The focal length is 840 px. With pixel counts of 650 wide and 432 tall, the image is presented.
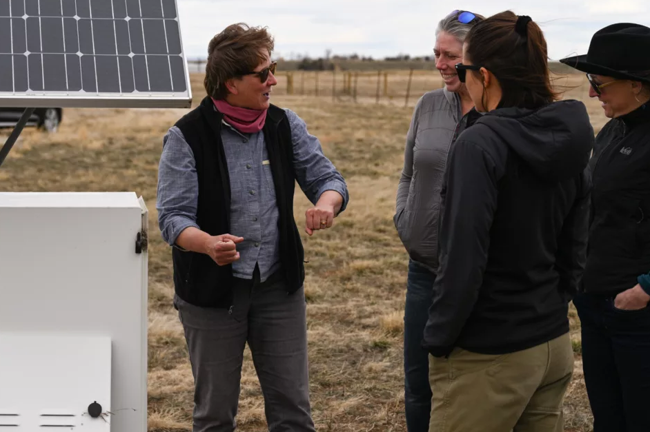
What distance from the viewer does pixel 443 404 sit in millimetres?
2127

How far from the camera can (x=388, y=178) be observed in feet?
41.5

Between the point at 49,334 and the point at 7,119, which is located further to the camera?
the point at 7,119

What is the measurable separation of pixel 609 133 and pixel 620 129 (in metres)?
0.09

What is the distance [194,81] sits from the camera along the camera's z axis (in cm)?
4602

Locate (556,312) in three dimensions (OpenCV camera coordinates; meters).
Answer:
(0.59, 0.25, 2.15)

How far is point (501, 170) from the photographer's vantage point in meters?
1.98

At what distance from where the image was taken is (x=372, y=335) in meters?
5.44

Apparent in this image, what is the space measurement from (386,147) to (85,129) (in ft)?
22.3

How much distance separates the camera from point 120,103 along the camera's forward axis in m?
2.69

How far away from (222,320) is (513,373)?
101cm

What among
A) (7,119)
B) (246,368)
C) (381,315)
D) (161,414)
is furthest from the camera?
(7,119)

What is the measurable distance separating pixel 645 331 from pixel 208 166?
1.45 metres

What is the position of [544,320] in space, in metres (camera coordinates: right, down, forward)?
(0.55, 0.26, 2.10)

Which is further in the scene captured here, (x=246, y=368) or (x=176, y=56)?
(x=246, y=368)

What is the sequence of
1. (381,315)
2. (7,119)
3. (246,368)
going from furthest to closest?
(7,119) → (381,315) → (246,368)

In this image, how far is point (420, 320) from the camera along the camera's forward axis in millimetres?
2799

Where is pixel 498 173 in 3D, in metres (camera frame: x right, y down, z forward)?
(0.41, -0.10, 1.98)

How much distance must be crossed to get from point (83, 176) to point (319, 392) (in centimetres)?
899

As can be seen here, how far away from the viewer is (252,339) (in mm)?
2796

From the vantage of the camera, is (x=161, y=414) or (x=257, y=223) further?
(x=161, y=414)

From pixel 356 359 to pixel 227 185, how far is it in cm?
260

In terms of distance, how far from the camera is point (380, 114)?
25685 millimetres
